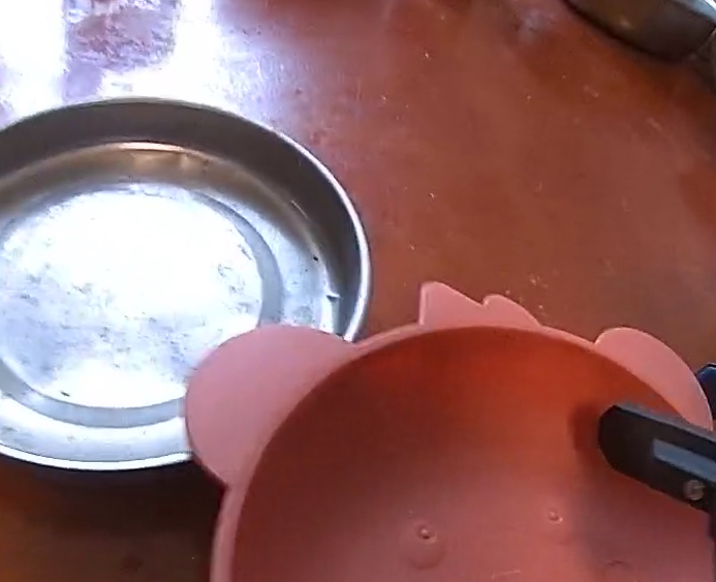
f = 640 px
Operator: Range to the round steel pan at (x=118, y=280)?
Robot: ~0.181 m
Operator: Range to the pink eared plate at (x=469, y=539)?
Robot: ~0.157 m
Operator: Range to the surface at (x=281, y=232)?
Robot: ~0.207 m
Operator: Range to the surface at (x=339, y=570)?
Robot: ~0.137 m
Operator: Range to the surface at (x=248, y=66)?
Robot: ~0.275 m
Operator: Range to the surface at (x=596, y=500)?
Robot: ~0.171 m
Operator: Tell me if the surface at (x=454, y=532) is farther away than the surface at (x=225, y=233).
Robot: nope
